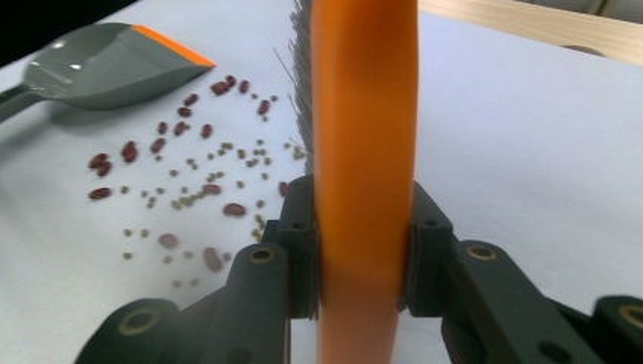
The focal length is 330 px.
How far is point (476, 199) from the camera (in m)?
0.209
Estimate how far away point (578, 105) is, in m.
0.243
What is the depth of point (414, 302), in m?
0.080
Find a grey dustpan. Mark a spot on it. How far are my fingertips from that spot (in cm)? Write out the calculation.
Where the fingertips would meet: at (347, 200), depth ≈ 11.2 cm
Grey dustpan: at (105, 64), depth ≈ 38.5 cm
Forward = object depth - fingertip depth = 38.5 - 11.2 = 27.3 cm
Right of the fingertips ≈ -26.3 cm
Down from the fingertips ≈ -14.4 cm
Straight-line distance = sqrt(forward^2 + right^2 + down^2) = sqrt(27.3^2 + (-26.3)^2 + (-14.4)^2) = 40.6 cm
